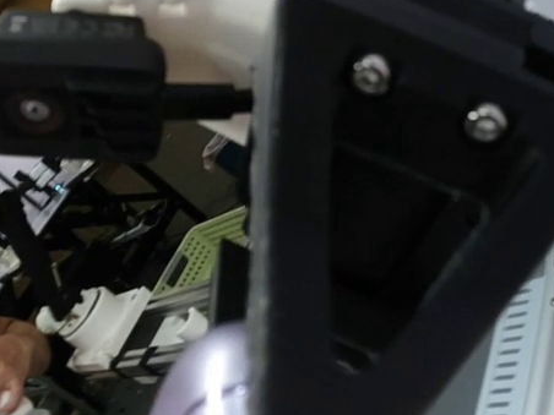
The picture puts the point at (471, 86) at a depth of 9.8 cm.
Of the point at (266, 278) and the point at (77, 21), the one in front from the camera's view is the point at (266, 278).
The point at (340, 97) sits 10.1 cm from the camera.
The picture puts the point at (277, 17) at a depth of 9.7 cm.
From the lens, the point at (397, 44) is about 9.7 cm away.
